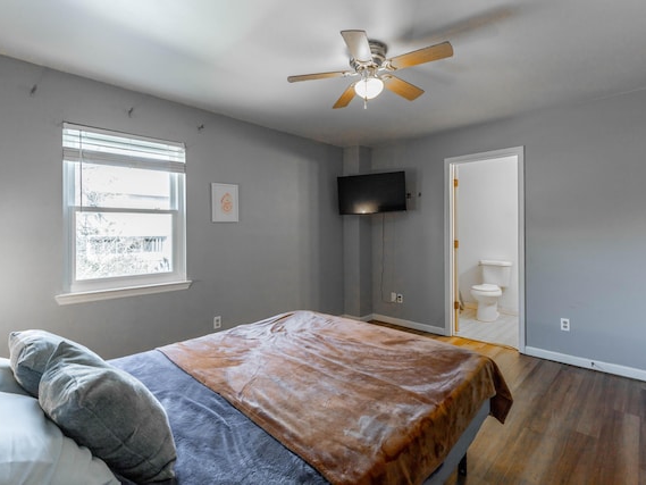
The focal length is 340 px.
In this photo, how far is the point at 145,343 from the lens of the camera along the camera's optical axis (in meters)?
2.90

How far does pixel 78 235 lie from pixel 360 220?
10.4 feet

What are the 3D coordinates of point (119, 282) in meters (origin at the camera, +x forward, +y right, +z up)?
(2.81, -1.70, -0.33)

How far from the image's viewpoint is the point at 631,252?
292 cm

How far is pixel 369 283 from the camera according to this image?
15.8ft

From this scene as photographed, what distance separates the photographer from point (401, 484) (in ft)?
3.51

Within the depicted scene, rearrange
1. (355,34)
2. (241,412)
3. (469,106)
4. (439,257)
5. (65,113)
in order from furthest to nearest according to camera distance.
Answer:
(439,257) → (469,106) → (65,113) → (355,34) → (241,412)

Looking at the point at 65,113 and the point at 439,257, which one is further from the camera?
the point at 439,257

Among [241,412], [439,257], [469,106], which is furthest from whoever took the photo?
[439,257]

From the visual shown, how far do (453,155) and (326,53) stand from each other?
2.30 metres

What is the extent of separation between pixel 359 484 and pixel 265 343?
1.18 meters

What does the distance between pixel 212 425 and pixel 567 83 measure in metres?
3.43

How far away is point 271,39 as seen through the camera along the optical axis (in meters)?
2.08

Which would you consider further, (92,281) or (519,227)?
(519,227)

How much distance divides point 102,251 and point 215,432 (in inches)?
85.8

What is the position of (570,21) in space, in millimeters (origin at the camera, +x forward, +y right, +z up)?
(1915, 1412, 1263)

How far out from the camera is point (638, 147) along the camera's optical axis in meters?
2.87

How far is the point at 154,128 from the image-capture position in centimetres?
295

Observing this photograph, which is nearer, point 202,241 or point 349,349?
point 349,349

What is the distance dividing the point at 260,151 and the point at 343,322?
223 centimetres

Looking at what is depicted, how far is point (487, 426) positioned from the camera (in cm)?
224

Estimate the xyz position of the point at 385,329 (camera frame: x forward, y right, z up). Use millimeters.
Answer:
(2277, 422, -593)

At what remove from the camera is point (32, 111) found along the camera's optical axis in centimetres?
237
